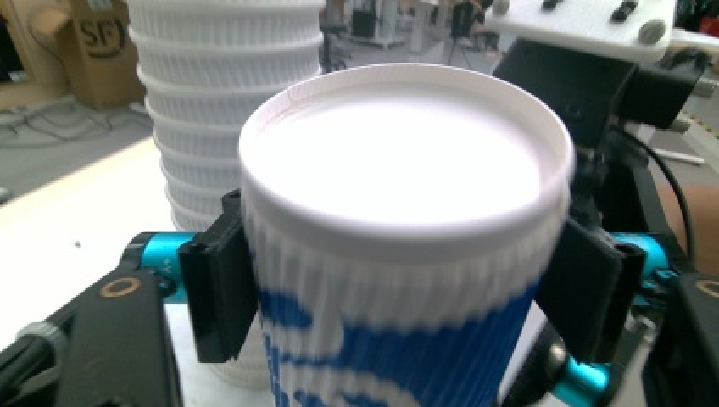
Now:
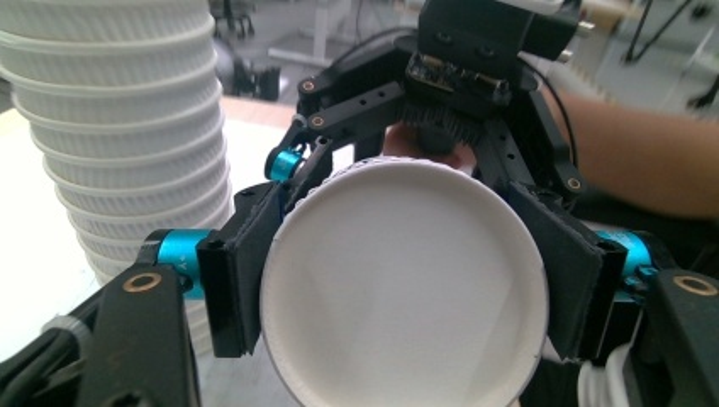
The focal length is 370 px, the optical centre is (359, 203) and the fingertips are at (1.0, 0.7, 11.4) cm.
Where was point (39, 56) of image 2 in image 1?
[178, 100]
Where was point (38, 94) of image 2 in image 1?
[171, 130]
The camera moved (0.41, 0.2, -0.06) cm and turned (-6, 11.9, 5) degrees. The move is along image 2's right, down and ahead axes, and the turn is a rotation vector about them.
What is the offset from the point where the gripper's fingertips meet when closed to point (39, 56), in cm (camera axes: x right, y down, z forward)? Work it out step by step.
In image 1: (178, 100)
Lens distortion: small
Without the rotation = (178, 100) rotated by (6, -11.9, -5) degrees = (48, 61)
Parallax in x = 48 - 39 = 9 px, too small to triangulate
Estimated depth ~ 12.0 cm
Right of the camera = (x - centre x) * depth / focal length = (39 - 359) * 12.0 / 370 = -10.4 cm
Down from the camera = (y - centre y) * depth / focal length = (56 - 203) * 12.0 / 370 = -4.8 cm
From the fingertips = (right, down, depth) - fingertips = (-10.4, -4.8, 12.0) - (1.0, 0.7, 11.4) = (-11.4, -5.5, 0.6) cm
Between the fingers? no
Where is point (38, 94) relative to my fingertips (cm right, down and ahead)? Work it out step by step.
In image 1: (171, 130)
Lens distortion: small
Without the rotation = (171, 130) rotated by (6, -11.9, -5) degrees = (45, 98)
Parallax in x = 45 - 38 = 7 px, too small to triangulate
Estimated depth ~ 12.8 cm
Right of the camera ~ -11.3 cm
Down from the camera ~ -3.8 cm
From the fingertips = (right, down, depth) - fingertips = (-11.3, -3.8, 12.8) - (1.0, 0.7, 11.4) = (-12.3, -4.5, 1.4) cm
Between the fingers? no
